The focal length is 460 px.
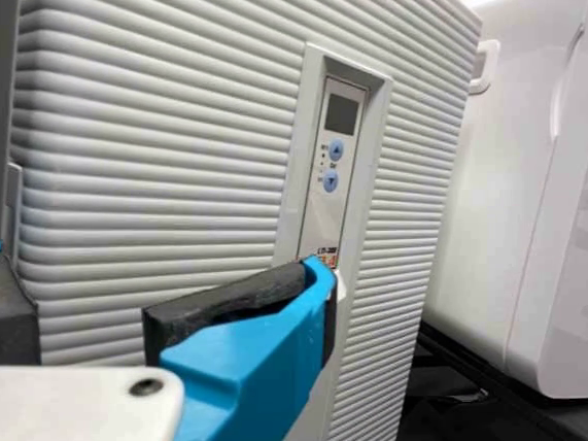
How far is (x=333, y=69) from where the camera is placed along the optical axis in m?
0.258

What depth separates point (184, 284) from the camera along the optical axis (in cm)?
22.1

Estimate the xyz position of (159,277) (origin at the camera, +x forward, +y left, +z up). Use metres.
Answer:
(0.211, 0.062, -0.026)

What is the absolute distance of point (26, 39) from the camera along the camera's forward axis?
0.570 ft

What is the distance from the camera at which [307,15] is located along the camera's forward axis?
0.237 meters

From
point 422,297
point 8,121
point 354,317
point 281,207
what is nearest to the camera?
point 8,121

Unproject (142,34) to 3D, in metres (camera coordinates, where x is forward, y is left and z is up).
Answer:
(0.186, 0.061, 0.075)

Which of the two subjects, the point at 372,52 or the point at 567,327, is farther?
the point at 567,327

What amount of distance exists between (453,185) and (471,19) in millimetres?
143

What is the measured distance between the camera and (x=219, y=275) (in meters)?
0.233

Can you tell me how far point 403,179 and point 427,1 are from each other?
116 millimetres

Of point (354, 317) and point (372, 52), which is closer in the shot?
point (372, 52)

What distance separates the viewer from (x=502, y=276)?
0.377m

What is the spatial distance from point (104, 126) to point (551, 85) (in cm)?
32.1

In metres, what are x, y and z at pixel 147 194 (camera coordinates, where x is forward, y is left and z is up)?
(0.200, 0.063, 0.011)

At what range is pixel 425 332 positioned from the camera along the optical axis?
0.467 metres

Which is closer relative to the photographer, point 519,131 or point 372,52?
point 372,52

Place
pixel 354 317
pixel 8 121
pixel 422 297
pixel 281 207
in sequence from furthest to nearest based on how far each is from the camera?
pixel 422 297 > pixel 354 317 > pixel 281 207 > pixel 8 121

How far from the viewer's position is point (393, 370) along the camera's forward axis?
0.380 m

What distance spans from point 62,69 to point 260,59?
89 millimetres

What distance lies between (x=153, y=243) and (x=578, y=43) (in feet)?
1.061

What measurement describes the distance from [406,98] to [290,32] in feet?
0.362

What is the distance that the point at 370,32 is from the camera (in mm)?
271
